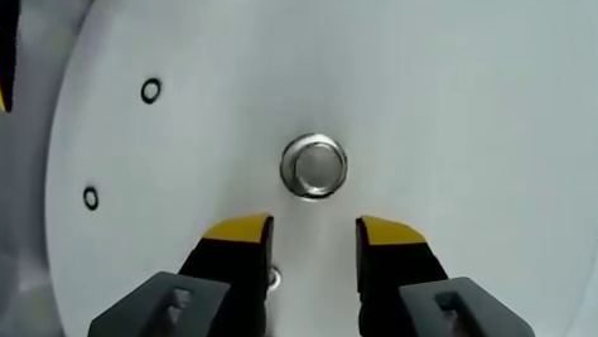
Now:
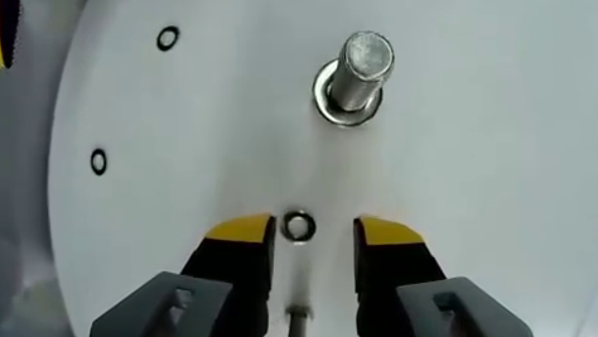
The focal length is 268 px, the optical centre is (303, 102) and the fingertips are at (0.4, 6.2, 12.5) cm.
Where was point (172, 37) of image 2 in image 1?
[155, 89]
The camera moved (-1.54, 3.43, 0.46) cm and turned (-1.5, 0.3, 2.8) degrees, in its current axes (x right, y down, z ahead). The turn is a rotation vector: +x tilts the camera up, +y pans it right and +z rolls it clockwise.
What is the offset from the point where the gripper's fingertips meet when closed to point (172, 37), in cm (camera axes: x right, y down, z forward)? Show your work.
Same point in image 1: (155, 89)
Lens distortion: too large to triangulate
Depth: about 15.9 cm
Right of the camera: about -8.7 cm
Down from the camera: about -4.3 cm
From the fingertips = (right, down, depth) - fingertips = (-8.7, -4.3, 15.9) - (0.4, 6.2, 12.5) = (-9.1, -10.5, 3.4) cm
Would closing now pinch that exact spot? no
